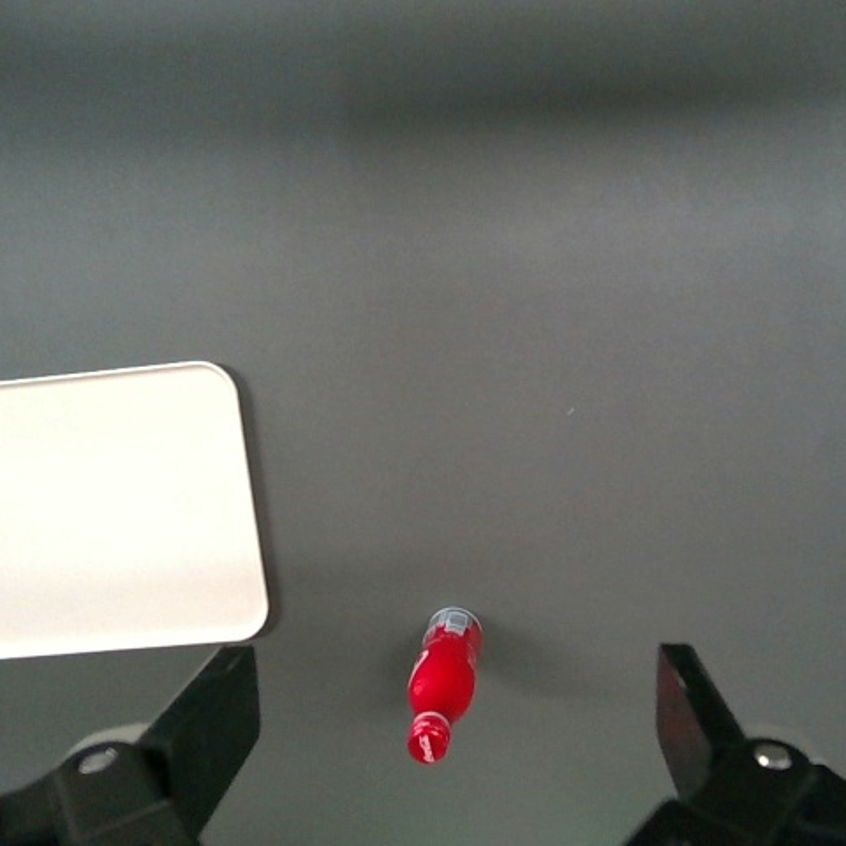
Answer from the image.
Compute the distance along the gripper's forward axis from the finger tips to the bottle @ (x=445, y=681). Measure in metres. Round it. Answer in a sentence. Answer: Along the gripper's pointing direction, the bottle @ (x=445, y=681) lies ahead of the fingertips by 0.35 m.
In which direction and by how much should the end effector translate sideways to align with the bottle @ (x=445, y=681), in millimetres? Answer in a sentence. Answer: Centering the tool tip on the bottle @ (x=445, y=681) calls for a sideways translation of 29 mm left.
